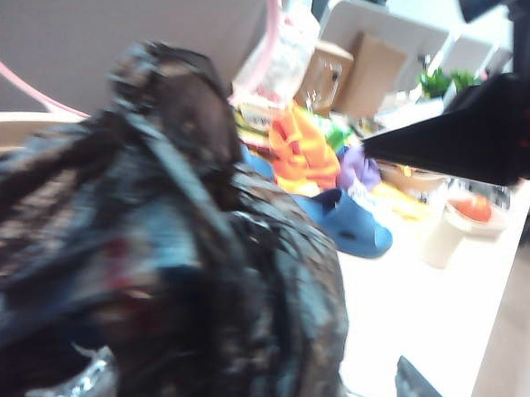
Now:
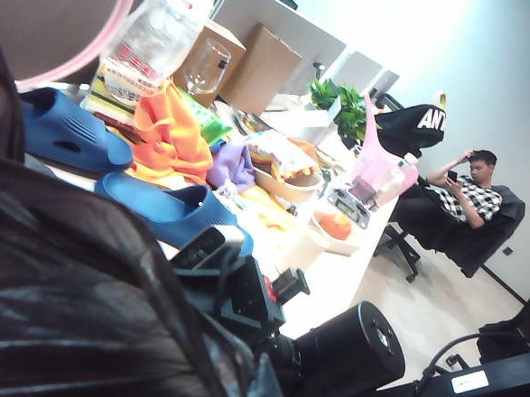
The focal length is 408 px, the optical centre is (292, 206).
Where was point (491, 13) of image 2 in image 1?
out of view
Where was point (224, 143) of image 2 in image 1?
[347, 148]
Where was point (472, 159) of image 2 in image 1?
out of view
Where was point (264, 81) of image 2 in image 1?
[373, 85]
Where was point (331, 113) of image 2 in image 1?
[446, 101]
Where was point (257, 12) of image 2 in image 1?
[358, 21]
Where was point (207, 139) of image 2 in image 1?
[332, 147]
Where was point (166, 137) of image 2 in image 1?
[297, 151]
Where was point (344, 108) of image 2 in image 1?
[459, 94]
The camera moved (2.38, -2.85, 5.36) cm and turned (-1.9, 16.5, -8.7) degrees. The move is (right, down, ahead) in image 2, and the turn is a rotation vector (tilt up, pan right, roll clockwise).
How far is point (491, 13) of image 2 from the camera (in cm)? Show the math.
In image 1: out of view, so can't triangulate
Depth by eye: about 428.1 cm
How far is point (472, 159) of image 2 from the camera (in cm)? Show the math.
In image 1: out of view, so can't triangulate
Depth by eye: about 340.8 cm
